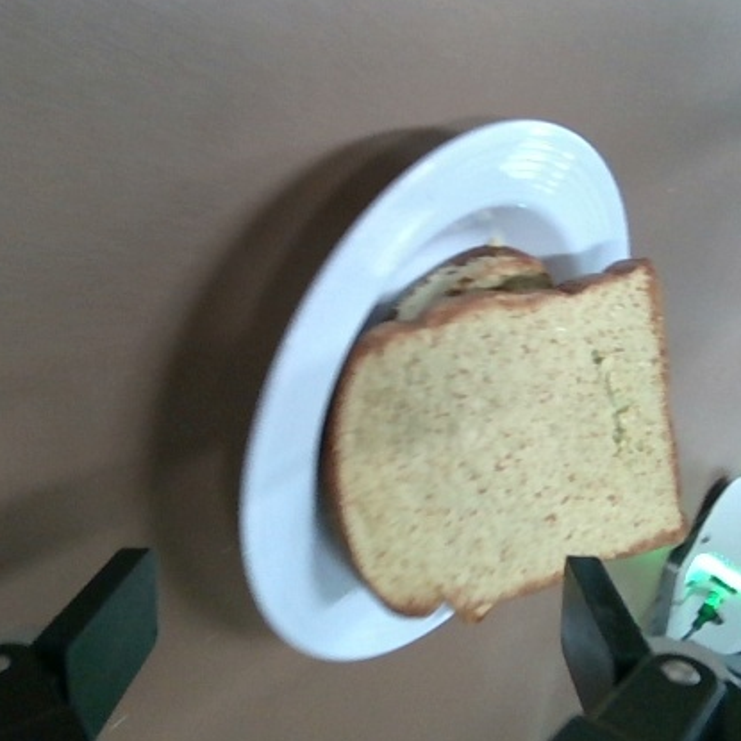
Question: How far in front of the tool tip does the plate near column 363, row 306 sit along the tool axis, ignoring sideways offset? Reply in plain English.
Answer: 5.2 cm more.

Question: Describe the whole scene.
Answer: Slices of speckled bread, apparently a sandwich, rest on a white plate that casts a dark shadow on a plain brownish surface. Two black gripper jaws reach in from the bottom corners. At the lower right is a pale device with a glowing green light and a thin cable.

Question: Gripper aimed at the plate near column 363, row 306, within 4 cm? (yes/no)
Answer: no

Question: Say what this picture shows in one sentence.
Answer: A white plate with what looks like a sandwich on it sits on a brownish surface, with dark gripper jaws at the bottom edge.

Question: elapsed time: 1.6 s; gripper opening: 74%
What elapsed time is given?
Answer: 1.6 s

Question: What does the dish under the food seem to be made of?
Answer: It looks like glossy white ceramic, though it could be plastic.

